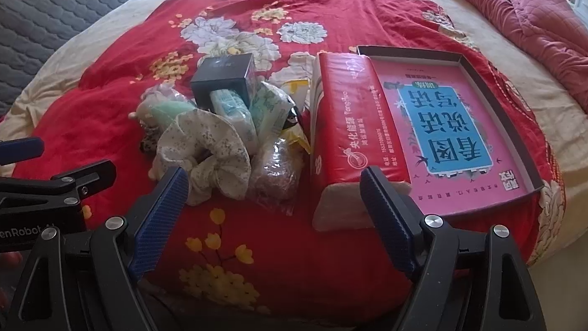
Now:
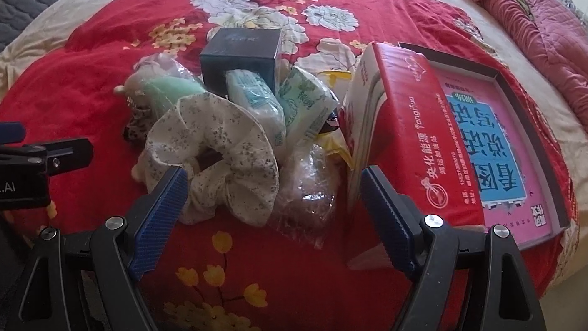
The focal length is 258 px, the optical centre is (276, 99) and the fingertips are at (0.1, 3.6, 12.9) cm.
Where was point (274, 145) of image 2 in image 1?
[246, 140]
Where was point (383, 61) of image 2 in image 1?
[326, 68]
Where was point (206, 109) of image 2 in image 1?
[196, 120]
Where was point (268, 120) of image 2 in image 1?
[239, 122]
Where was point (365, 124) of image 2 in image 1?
[314, 117]
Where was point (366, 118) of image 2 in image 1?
[314, 113]
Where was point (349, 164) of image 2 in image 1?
[307, 149]
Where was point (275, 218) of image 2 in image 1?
[251, 192]
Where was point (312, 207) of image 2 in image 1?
[276, 181]
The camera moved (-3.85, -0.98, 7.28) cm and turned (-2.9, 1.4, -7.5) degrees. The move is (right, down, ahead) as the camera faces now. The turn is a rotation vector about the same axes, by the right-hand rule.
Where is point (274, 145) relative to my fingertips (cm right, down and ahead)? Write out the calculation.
Same point in image 1: (246, 140)
Lens distortion: small
Corrected for the turn = (246, 140) rotated by (2.9, -1.4, 7.5) degrees = (236, 122)
Disparity in x = 236 - 274 = -38 px
Pixels from centre = 236 - 276 = -40 px
Depth = (focal length × move right - pixels from centre × move ahead) / disparity = (258 × (-3.85) - (-40) × 7.28) / (-38) = (-993.3 - (-291.2)) / (-38) = -702.1 / (-38) = 18.5 cm
Right of the camera = (x - centre x) × depth / focal length = (274 - 276) × 18.5 / 258 = -0.1 cm
Down from the camera = (y - centre y) × depth / focal length = (145 - 99) × 18.5 / 258 = 3.3 cm
From the fingertips = (right, down, depth) - fingertips = (-0.1, 3.3, 18.5) - (0.1, 3.6, 12.9) = (-0.2, -0.3, 5.6) cm
Between the fingers? no
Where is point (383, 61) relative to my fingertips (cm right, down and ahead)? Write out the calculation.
Same point in image 1: (326, 68)
Lens distortion: too large to triangulate
Depth by eye ≈ 20.4 cm
Right of the camera ≈ 9.1 cm
Down from the camera ≈ -3.2 cm
From the fingertips = (right, down, depth) - fingertips = (9.1, -3.2, 20.4) - (0.1, 3.6, 12.9) = (9.0, -6.8, 7.5) cm
Between the fingers? no
